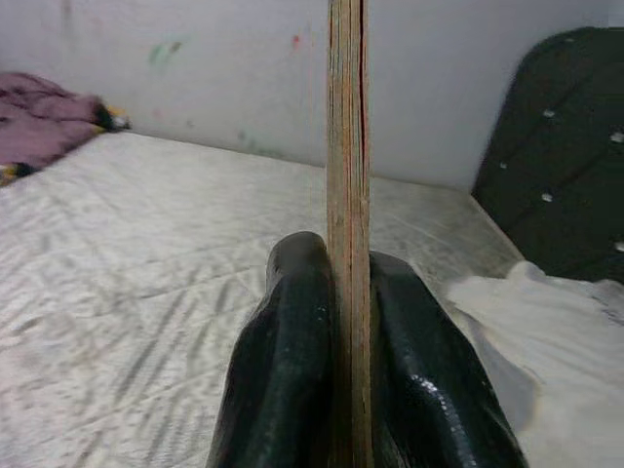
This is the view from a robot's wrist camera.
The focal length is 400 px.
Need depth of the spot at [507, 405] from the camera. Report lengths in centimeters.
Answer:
Approx. 50.3 centimeters.
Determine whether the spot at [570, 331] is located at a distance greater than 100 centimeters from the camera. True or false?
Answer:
False.
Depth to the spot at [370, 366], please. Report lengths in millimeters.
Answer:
Approx. 68 millimeters.
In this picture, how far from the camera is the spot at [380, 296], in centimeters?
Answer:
Approx. 6.9 centimeters.
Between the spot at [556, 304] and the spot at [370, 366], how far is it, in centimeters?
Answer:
Approx. 64.2 centimeters.
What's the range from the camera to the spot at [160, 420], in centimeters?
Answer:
Approx. 48.8 centimeters.
